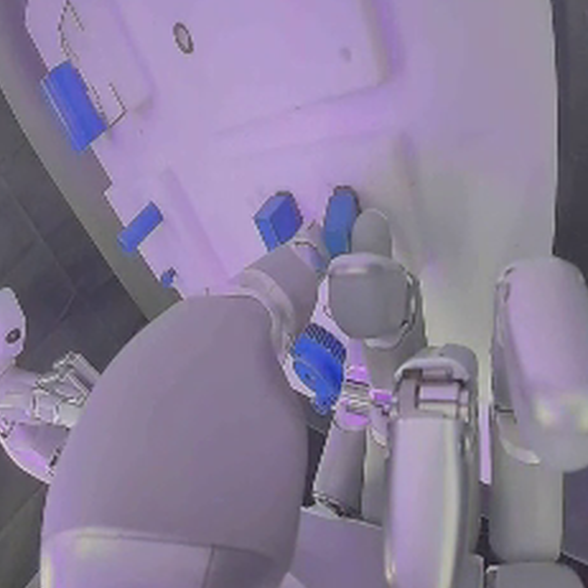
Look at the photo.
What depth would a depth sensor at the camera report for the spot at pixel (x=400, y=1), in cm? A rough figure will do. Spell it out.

Nine centimetres.

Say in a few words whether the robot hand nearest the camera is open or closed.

Partly closed

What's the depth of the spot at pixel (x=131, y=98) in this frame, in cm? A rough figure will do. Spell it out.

Nineteen centimetres.

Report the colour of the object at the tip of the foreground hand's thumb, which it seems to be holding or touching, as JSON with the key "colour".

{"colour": "blue"}

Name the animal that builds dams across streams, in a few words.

The beaver

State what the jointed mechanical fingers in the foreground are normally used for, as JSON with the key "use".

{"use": "grasping and handling objects"}

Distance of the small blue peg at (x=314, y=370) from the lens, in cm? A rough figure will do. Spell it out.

Twenty-four centimetres.

